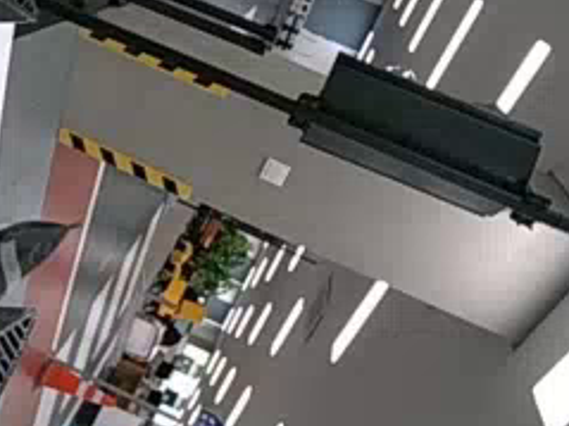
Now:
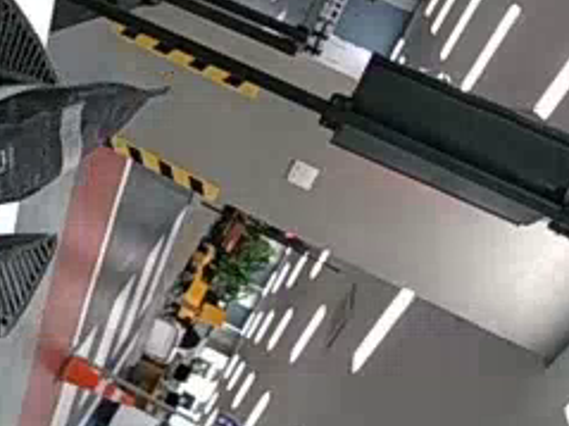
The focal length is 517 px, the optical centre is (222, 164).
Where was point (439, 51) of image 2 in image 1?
[407, 43]
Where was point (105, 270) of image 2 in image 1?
[83, 272]
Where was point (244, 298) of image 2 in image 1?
[223, 293]
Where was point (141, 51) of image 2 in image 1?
[110, 53]
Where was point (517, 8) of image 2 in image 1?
[480, 1]
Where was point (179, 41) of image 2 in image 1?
[147, 45]
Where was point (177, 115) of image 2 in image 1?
[148, 116]
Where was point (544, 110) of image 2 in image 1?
[506, 102]
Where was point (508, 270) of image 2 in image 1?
[475, 258]
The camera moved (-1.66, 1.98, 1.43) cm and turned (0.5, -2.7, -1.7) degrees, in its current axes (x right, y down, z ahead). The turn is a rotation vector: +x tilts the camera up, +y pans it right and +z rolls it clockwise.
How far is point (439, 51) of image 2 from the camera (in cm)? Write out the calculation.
In image 1: (407, 43)
Lens distortion: small
Corrected for the turn = (407, 43) rotated by (-0.5, 2.7, 1.7) degrees = (438, 52)
Parallax in x = 438 − 439 = -1 px, too small to triangulate
Depth ≈ 831.9 cm
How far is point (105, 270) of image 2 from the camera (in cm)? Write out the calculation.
In image 1: (83, 272)
Lens distortion: small
Corrected for the turn = (83, 272) rotated by (-0.5, 2.7, 1.7) degrees = (105, 272)
Parallax in y = 272 − 270 = 2 px, too small to triangulate
Depth ≈ 464.6 cm
